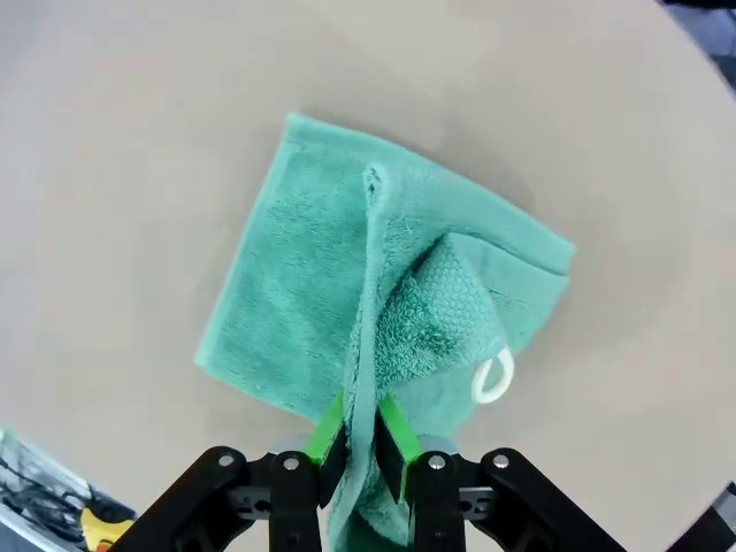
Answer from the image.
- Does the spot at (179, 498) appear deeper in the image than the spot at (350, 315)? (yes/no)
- no
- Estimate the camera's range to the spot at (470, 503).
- Roughly 9.5 cm.
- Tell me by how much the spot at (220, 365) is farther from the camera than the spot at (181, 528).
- It's 17.3 cm deeper.
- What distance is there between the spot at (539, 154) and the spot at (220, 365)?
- The distance is about 23.5 cm.
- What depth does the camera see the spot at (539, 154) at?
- Depth: 22.7 cm.
